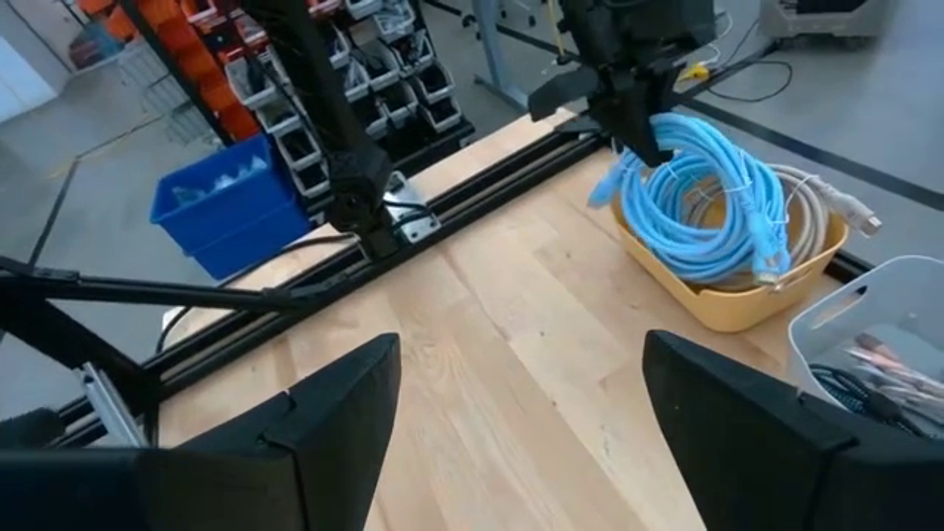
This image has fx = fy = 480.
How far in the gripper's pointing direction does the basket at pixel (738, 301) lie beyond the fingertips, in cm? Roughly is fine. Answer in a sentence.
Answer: The fingertips would draw level with the basket at pixel (738, 301) after a forward move of 28 cm.
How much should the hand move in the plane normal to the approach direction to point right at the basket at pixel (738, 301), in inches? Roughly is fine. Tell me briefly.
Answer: Move 9 in right and 5 in down.
